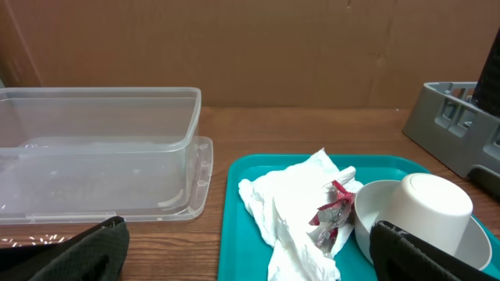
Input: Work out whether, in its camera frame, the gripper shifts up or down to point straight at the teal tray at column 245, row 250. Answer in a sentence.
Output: For the jaws to point directly at the teal tray at column 245, row 250, the camera frame direction is down.
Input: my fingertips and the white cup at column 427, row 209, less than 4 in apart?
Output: no
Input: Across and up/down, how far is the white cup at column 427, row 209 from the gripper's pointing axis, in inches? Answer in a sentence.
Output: Aligning the claw with the white cup at column 427, row 209 in gripper coordinates takes 6.0 in to the right and 2.9 in down.
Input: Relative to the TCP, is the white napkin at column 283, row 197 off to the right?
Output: yes
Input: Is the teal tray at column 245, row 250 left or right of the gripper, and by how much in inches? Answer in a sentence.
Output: The lateral shift required before the jaws line up with the teal tray at column 245, row 250 is 0.2 in to the left.
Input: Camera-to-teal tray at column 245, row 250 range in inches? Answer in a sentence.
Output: The camera is separated from the teal tray at column 245, row 250 by 10.6 in.
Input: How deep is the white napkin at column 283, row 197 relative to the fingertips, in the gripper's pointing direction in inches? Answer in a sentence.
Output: Along the tool axis, the white napkin at column 283, row 197 sits beyond the tool tip by 7.0 in.
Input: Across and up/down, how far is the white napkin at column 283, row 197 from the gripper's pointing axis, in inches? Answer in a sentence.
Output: In the tool frame, pointing the fingers straight at the white napkin at column 283, row 197 calls for a shift of 1.6 in to the right and 5.0 in down.
